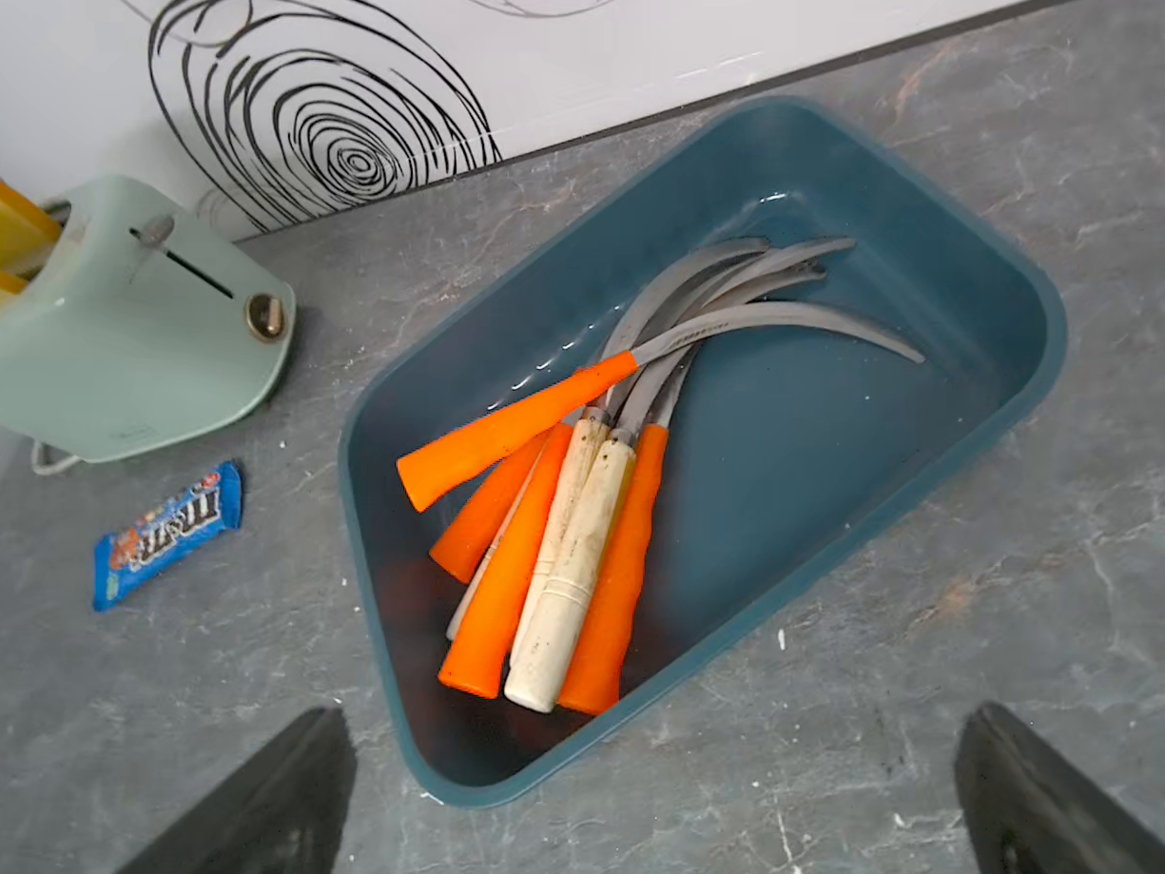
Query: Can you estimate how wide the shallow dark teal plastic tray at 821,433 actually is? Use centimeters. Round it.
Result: approx. 35 cm
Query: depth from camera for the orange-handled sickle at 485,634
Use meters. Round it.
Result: approx. 0.32 m
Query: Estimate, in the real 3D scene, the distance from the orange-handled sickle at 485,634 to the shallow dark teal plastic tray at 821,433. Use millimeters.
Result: approx. 202 mm
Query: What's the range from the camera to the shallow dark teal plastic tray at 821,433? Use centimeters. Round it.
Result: approx. 36 cm
